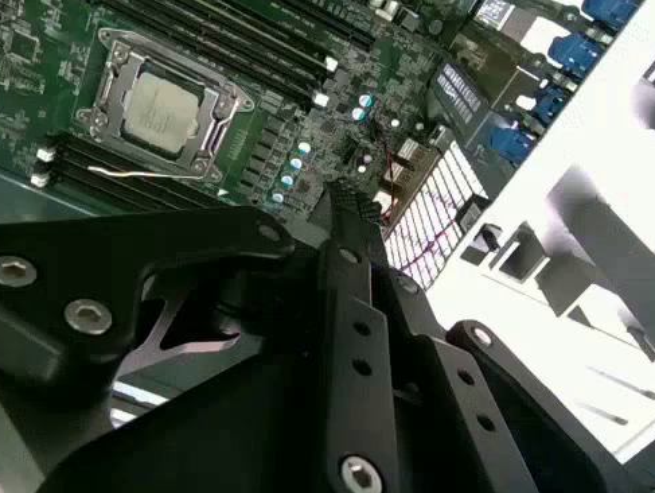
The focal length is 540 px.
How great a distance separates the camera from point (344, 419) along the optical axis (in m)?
0.069

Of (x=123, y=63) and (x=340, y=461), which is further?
(x=123, y=63)

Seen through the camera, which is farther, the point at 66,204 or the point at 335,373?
the point at 66,204

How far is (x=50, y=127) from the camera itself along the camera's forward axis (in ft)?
0.728

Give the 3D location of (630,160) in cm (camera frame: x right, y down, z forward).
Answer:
(12.4, -3.5, 22.4)

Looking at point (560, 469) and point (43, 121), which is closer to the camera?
point (560, 469)

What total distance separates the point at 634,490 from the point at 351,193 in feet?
0.346

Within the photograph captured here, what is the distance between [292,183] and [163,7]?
86mm

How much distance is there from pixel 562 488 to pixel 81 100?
0.215 metres

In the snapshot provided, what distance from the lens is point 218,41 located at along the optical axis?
20.3cm

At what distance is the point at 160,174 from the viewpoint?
23.2 cm

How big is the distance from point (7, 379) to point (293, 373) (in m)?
0.041

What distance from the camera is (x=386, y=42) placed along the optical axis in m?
0.204

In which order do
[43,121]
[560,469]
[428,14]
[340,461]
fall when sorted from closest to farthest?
[340,461] < [560,469] < [428,14] < [43,121]

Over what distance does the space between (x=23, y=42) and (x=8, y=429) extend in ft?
0.627

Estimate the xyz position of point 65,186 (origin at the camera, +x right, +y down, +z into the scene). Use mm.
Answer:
(-118, -27, 234)

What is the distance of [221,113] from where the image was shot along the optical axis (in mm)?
218

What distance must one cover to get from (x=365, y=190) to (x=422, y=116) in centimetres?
4.0

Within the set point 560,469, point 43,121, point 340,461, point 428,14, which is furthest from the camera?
point 43,121

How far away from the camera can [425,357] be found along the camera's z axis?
0.096 m

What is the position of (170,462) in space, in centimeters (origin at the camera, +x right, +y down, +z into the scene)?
(-1.8, 2.5, 6.1)

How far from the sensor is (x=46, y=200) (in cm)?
23.0

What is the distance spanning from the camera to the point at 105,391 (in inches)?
2.84
